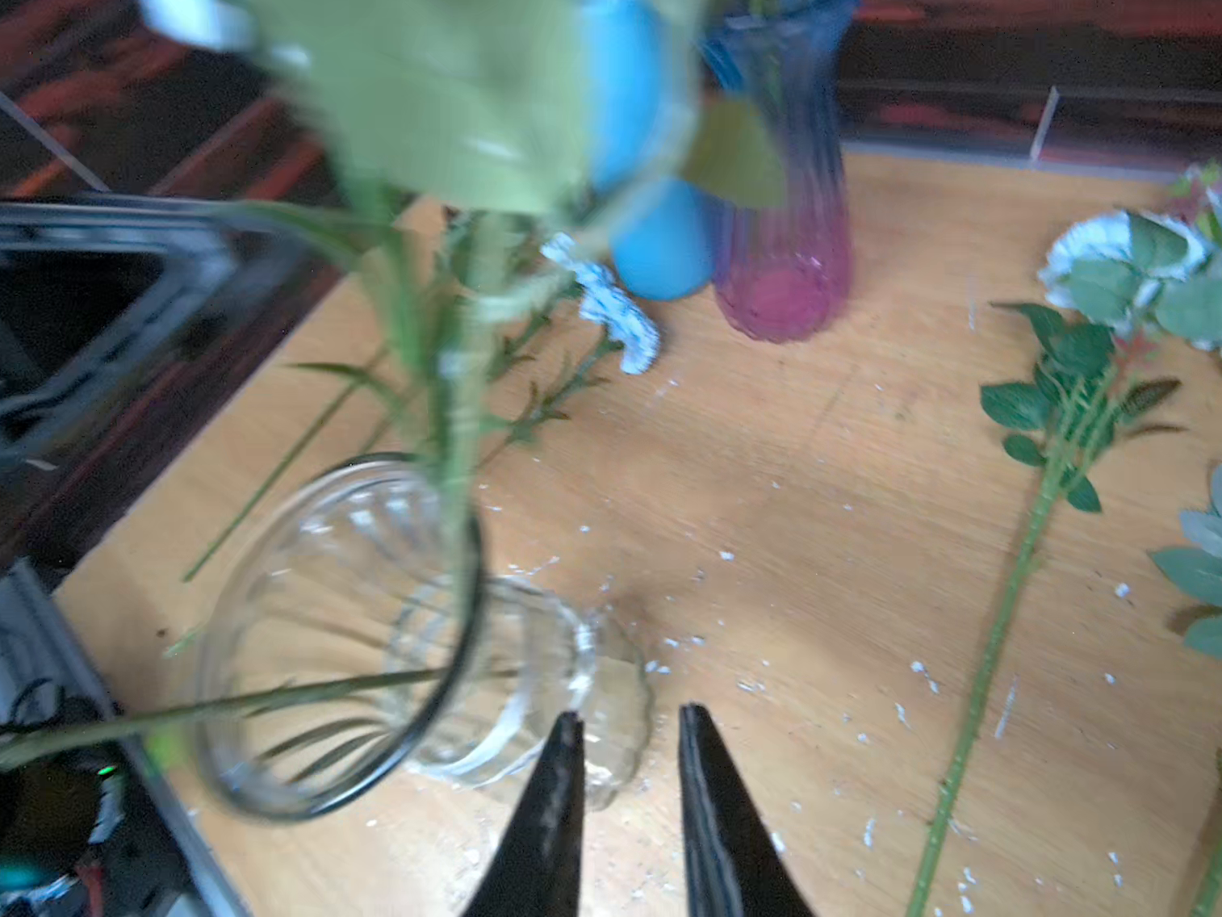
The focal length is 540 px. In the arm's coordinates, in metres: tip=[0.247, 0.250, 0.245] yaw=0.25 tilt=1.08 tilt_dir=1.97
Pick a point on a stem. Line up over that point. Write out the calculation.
Stem: at (1218, 874)
Going straight down, the gripper lands at: (742, 799)
Gap right in the image ≈ 0.194 m
Gap up in the image ≈ -0.026 m
Image right, in the arm's axes = (cos(yaw), sin(yaw)) = (cos(0.25), sin(0.25)) = (0.969, 0.247)
Image up, in the arm's axes = (-sin(yaw), cos(yaw)) = (-0.247, 0.969)
Move = gap right * image right + gap up * image up = 0.194 * (0.969, 0.247) + (-0.026) * (-0.247, 0.969) = (0.194, 0.023) m
Goal = tip + move = (0.247, 0.250) + (0.194, 0.023) = (0.441, 0.273) m
Distance to move = sqrt(0.194^2 + 0.023^2) = 0.195 m
Lined up already (within 0.02 m)? 0.195 >= 0.02, so no
